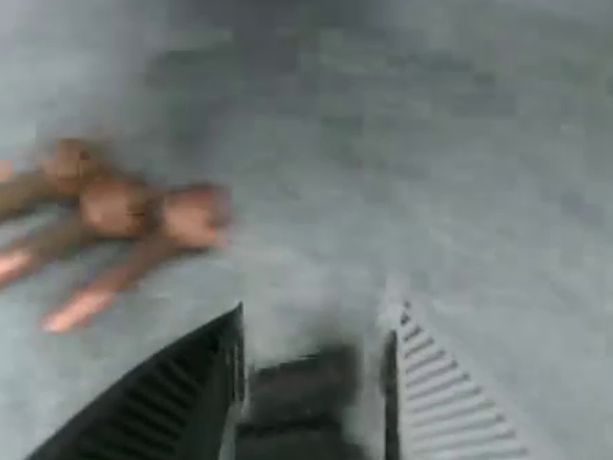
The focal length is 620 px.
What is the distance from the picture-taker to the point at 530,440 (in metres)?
0.087

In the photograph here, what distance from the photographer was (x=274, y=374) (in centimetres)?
19.8

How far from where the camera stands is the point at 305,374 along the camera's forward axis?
189 millimetres

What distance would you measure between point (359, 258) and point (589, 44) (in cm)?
7.9

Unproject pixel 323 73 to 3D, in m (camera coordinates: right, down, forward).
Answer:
(0.005, -0.041, 0.161)

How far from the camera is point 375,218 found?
17.3cm

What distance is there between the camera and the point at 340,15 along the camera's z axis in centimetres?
15.5

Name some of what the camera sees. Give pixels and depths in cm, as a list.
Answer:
- black sleeve [303,430]: 19.6 cm
- bolts [92,211]: 19.1 cm

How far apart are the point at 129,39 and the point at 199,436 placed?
0.393 feet

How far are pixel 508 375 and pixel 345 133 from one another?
83mm

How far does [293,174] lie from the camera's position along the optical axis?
0.175m

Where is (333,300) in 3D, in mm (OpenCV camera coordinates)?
(8, 21, 187)

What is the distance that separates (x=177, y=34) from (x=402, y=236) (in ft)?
0.276

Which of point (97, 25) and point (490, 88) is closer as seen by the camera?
point (490, 88)

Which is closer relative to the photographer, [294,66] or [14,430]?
[294,66]

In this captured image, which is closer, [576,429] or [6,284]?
[576,429]

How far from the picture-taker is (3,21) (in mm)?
183

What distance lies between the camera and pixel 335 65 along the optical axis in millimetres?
160
